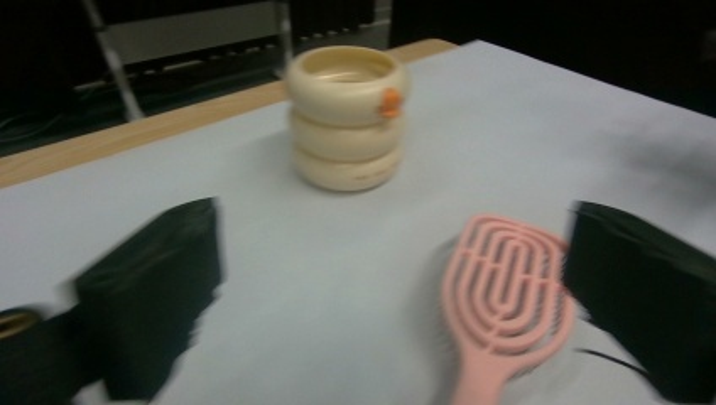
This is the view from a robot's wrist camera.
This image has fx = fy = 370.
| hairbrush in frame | Yes. |
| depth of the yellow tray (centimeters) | Not in this picture. |
